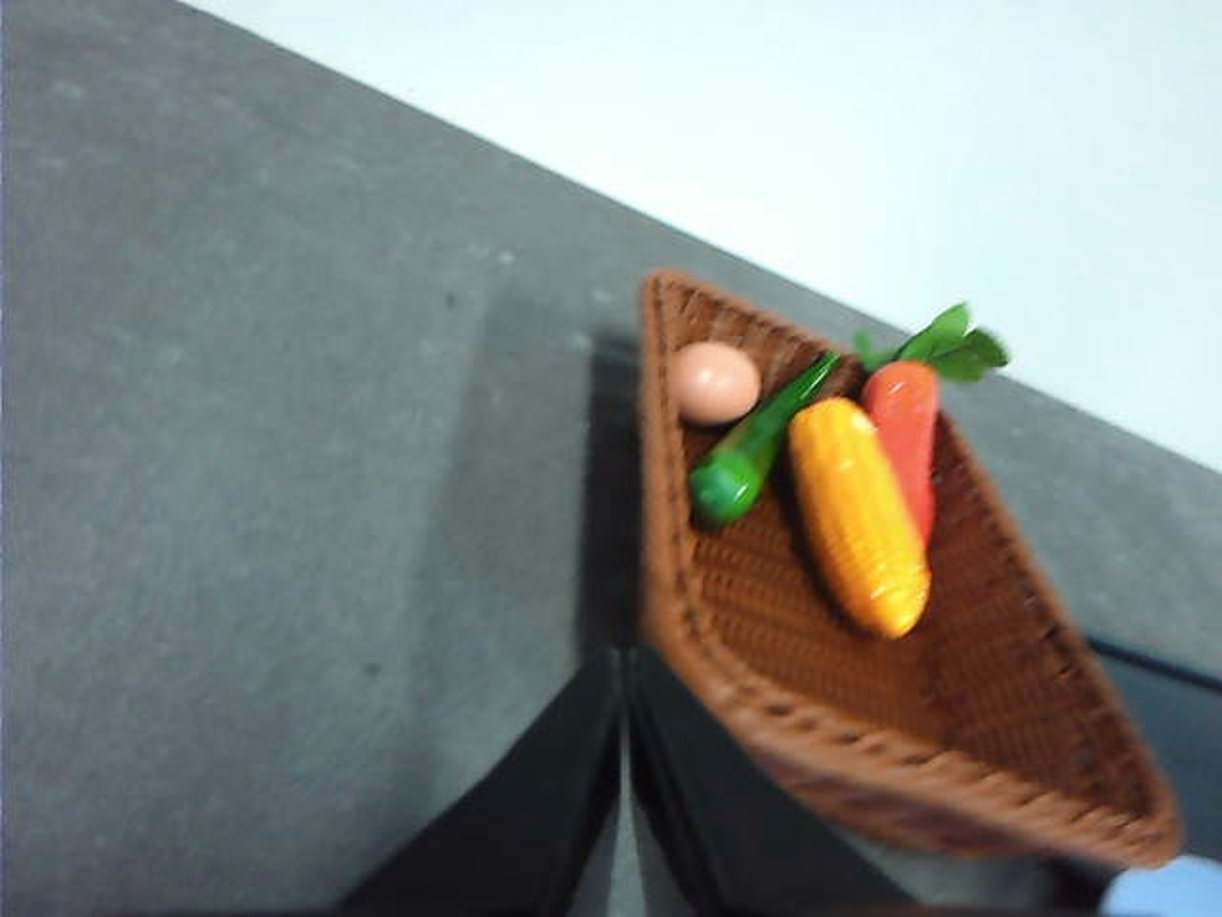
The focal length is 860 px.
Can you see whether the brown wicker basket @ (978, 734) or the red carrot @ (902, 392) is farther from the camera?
The red carrot.
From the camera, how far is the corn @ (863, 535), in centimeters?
37.0 centimeters.
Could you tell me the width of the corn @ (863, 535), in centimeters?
4.6 centimeters.
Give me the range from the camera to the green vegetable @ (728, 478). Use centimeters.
36.7 centimeters.
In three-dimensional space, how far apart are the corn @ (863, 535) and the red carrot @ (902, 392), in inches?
4.6 inches.
